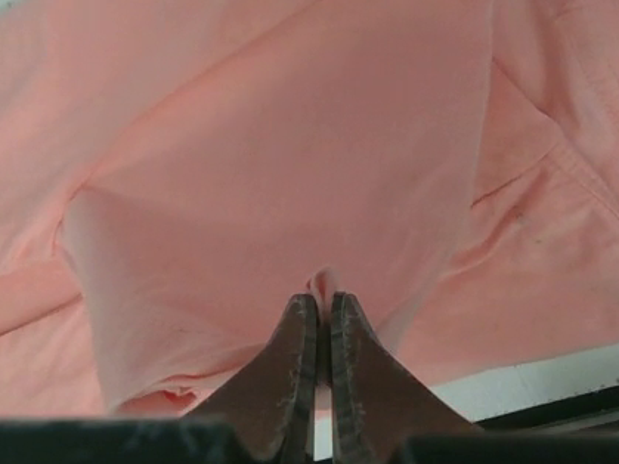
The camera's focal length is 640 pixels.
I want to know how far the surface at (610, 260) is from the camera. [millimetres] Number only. 240
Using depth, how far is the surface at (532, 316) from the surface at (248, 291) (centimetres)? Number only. 11.8
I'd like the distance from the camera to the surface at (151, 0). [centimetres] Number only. 26.2
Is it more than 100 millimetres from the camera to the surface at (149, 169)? Yes.
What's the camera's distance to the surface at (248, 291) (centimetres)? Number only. 26.6
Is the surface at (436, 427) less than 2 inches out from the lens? No.
